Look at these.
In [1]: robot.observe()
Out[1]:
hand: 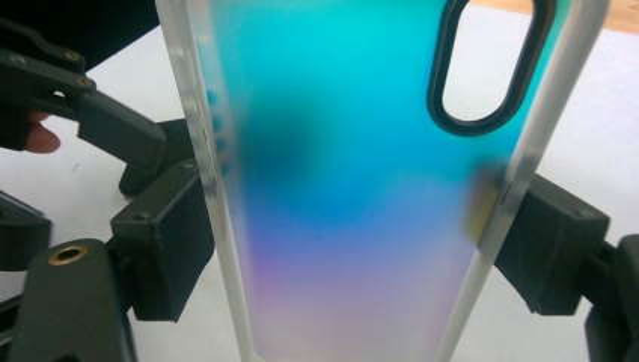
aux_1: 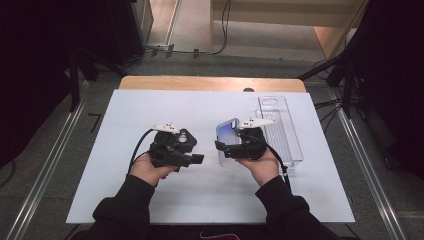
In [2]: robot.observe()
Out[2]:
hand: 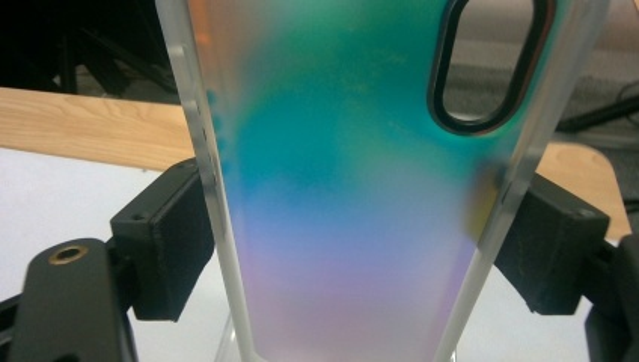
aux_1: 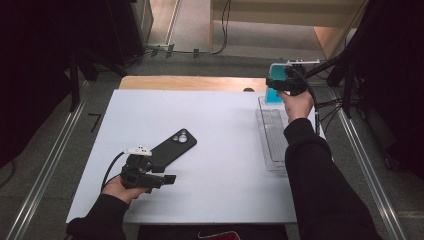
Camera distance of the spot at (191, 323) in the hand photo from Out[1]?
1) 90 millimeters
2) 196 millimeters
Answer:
2
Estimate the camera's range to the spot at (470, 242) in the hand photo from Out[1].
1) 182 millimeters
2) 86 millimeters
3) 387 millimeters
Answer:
2
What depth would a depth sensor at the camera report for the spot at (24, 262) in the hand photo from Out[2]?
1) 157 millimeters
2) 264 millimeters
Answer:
2
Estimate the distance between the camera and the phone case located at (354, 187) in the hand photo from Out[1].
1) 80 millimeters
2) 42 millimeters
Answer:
1
